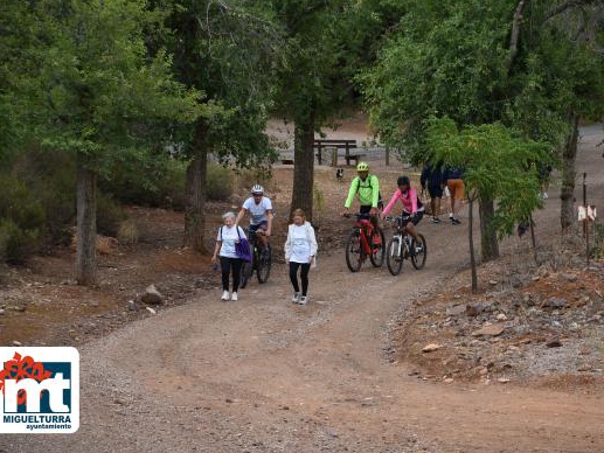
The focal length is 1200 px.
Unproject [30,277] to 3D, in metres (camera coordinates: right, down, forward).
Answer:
(-4.72, 0.89, 20.91)

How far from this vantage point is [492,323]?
16.0 metres

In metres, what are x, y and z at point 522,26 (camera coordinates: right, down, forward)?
(3.97, -3.60, 21.43)

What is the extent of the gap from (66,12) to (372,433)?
33.3 feet

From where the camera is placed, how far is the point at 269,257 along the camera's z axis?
21213 mm

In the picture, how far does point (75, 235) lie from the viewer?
957 inches

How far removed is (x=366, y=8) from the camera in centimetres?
2700

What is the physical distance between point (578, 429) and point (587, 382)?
69.1 inches

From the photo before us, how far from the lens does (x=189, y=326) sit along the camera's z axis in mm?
17337

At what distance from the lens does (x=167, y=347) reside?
15.9m

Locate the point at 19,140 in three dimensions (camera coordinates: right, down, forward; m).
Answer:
(-3.73, -1.13, 15.84)

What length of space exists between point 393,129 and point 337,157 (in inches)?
866

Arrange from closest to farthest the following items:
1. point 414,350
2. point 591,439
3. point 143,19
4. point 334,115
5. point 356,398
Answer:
1. point 591,439
2. point 356,398
3. point 414,350
4. point 143,19
5. point 334,115

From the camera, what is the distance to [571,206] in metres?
26.3

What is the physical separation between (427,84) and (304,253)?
453 cm

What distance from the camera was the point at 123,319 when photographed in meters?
18.2

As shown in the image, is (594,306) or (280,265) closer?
(594,306)

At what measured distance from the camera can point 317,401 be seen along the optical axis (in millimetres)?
12912

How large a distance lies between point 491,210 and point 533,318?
255 inches

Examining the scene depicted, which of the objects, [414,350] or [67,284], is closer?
[414,350]

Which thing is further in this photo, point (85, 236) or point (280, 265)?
point (280, 265)

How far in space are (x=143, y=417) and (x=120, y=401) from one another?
73 cm

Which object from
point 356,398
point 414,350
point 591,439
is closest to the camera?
point 591,439
